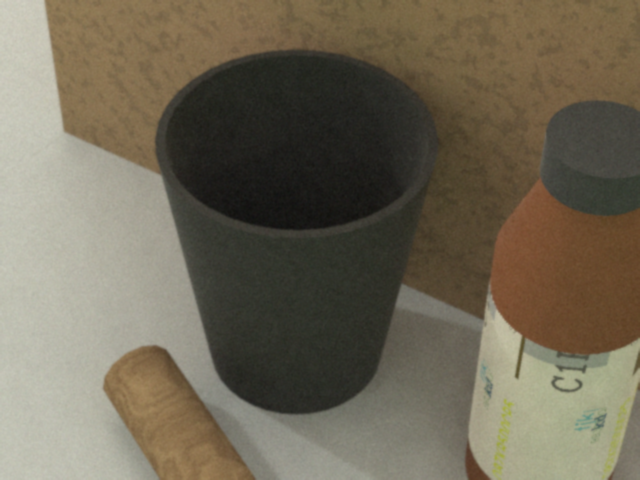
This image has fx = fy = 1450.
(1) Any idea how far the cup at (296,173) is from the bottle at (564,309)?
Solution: 13.6 cm
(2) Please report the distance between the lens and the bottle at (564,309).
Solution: 38.2 cm
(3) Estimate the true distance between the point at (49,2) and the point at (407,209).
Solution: 18.8 cm
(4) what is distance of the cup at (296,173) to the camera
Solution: 49.0 cm
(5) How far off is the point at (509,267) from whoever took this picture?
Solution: 39.1 cm
